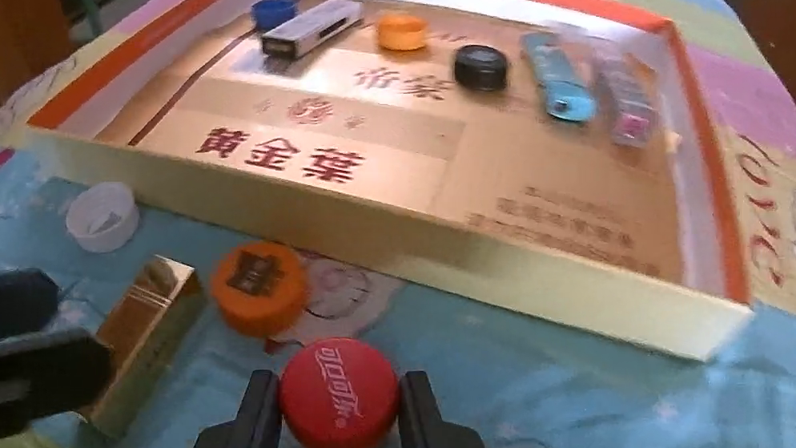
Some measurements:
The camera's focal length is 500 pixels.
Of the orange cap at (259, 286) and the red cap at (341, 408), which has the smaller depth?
The red cap.

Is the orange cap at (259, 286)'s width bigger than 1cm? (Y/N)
Y.

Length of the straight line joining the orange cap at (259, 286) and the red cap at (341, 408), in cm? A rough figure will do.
5cm.

